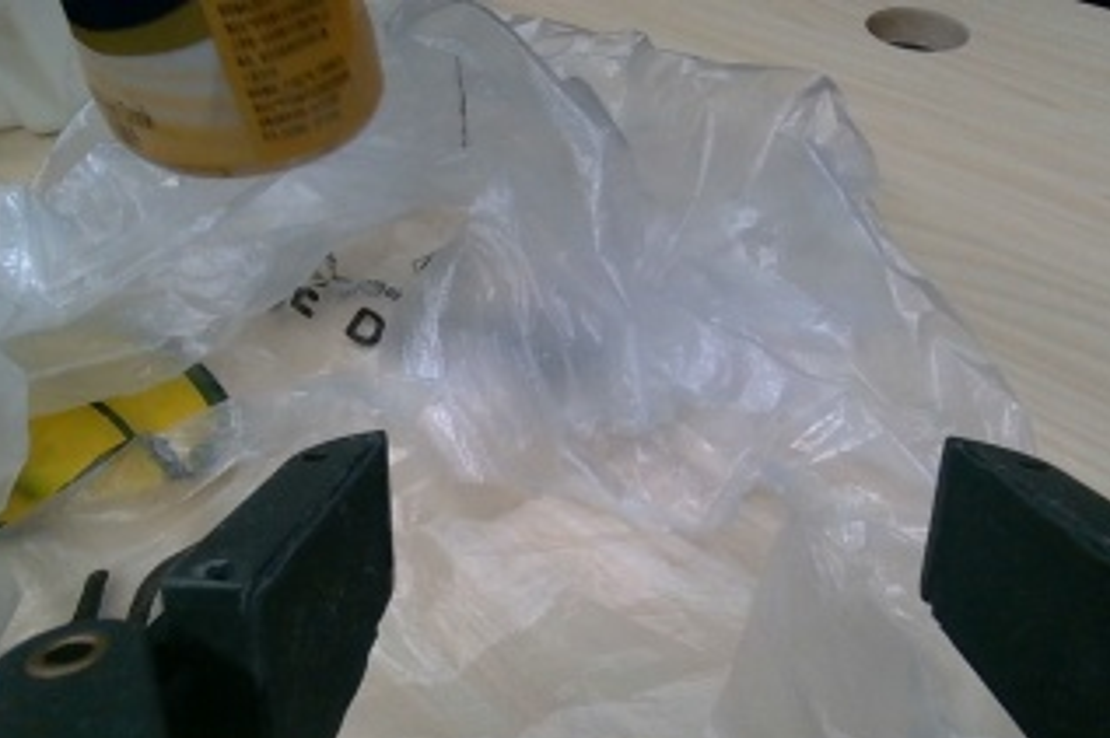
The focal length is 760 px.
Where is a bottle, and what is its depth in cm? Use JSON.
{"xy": [236, 82], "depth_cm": 12.9}
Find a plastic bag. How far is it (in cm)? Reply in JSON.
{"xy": [660, 365], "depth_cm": 20.5}
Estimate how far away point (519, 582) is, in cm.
18.3
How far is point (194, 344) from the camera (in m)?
0.201
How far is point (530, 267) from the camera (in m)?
0.212
